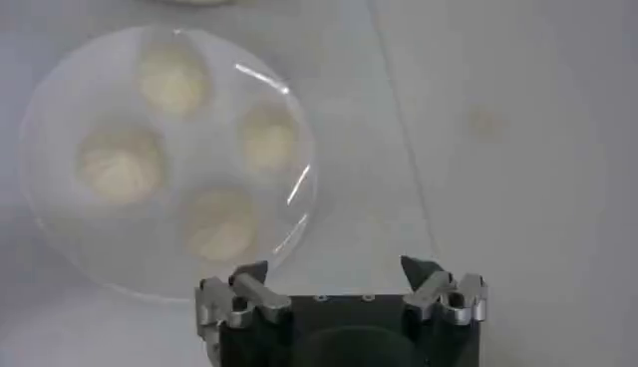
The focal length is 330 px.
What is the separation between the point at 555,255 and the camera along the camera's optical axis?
16.26 inches

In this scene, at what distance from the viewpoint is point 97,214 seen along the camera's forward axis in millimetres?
327

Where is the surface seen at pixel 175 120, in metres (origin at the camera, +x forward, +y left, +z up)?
(0.388, 0.174, 0.081)

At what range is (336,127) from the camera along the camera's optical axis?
511mm

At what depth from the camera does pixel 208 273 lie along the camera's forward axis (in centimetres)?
36.6

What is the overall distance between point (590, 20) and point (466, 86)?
0.15 m

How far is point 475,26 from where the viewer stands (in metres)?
0.45

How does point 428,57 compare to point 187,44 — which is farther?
point 428,57

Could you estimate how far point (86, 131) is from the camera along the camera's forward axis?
1.098 ft

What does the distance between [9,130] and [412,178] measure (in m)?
0.54

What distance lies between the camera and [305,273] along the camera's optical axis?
0.44 metres

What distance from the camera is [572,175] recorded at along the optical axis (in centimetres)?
38.1

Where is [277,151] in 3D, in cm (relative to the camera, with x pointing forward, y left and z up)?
(44.2, 5.9, 5.0)

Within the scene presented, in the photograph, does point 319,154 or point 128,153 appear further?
point 319,154

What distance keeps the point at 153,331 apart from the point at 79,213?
14.1 cm

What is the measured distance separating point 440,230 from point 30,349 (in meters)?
0.55

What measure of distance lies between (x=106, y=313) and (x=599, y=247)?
0.54m

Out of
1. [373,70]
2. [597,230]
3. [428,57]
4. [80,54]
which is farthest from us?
[373,70]

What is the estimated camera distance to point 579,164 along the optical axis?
37.3 centimetres

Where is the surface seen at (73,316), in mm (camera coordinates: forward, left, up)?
(309, 239, -123)

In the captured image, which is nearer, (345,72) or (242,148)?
(242,148)

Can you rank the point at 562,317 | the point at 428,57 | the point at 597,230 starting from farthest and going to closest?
1. the point at 428,57
2. the point at 562,317
3. the point at 597,230

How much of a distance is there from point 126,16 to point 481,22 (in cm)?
45.8
